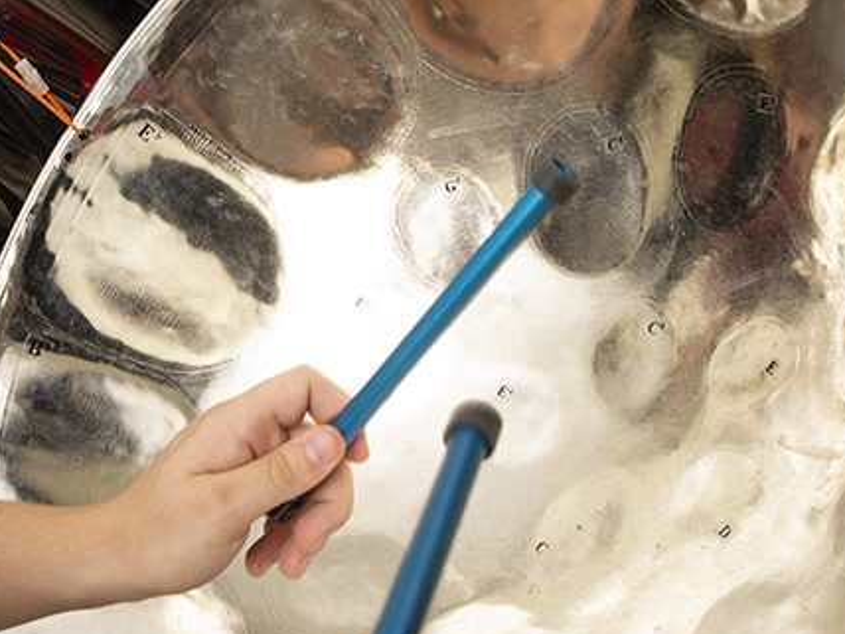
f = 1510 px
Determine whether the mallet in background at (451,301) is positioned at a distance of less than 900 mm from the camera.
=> Yes.
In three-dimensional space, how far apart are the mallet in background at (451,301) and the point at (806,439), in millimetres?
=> 157 mm.
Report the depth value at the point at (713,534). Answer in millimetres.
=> 603 mm.
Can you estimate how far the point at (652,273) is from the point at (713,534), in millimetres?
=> 127 mm.
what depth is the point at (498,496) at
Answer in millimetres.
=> 660 mm.
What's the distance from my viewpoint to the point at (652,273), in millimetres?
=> 671 mm.
